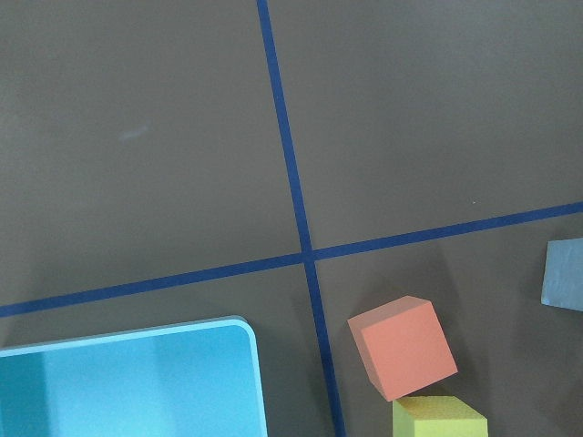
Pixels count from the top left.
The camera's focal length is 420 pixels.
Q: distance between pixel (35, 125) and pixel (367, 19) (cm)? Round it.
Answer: 33 centimetres
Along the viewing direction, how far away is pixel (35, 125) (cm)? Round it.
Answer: 39 centimetres
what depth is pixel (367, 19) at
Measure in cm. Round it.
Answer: 42 centimetres
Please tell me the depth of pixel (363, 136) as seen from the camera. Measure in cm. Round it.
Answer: 41 centimetres
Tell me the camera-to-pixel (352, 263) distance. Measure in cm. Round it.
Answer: 40 centimetres
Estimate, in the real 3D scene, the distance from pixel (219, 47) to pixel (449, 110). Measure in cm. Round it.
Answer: 23 centimetres
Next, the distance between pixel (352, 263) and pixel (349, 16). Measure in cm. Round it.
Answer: 24 centimetres
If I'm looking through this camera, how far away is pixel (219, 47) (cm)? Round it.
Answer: 41 centimetres
